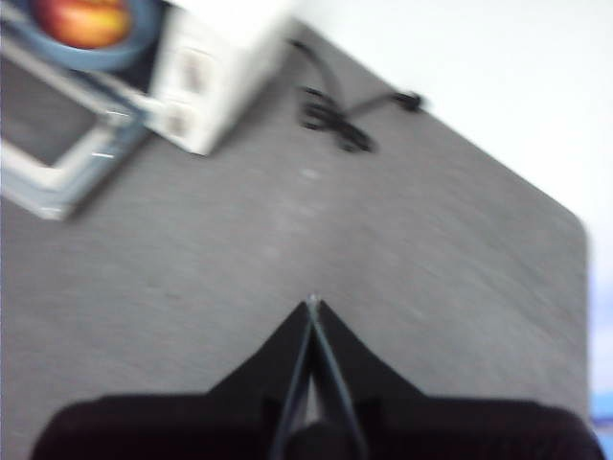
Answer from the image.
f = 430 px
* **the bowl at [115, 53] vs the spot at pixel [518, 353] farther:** the spot at pixel [518, 353]
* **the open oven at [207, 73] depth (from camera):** 40 cm
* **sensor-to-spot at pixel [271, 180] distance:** 58 cm
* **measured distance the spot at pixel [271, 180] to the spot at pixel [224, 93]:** 17 cm
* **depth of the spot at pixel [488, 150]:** 81 cm
